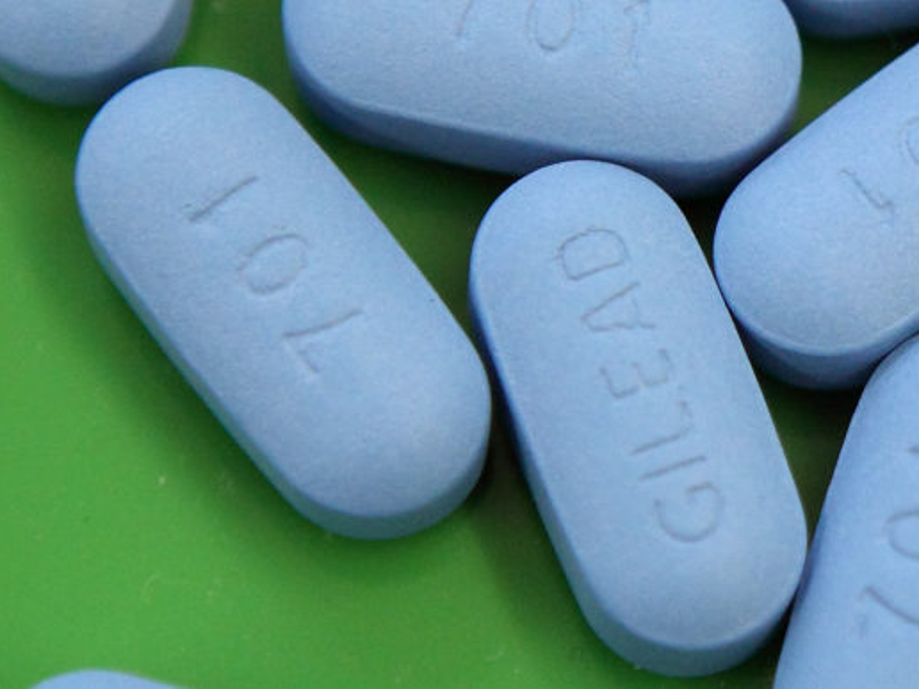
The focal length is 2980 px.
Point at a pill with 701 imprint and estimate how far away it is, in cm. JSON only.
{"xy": [540, 47], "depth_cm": 10.7}
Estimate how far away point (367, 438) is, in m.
0.103
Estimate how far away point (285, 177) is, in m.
0.106
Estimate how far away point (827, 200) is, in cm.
10.7
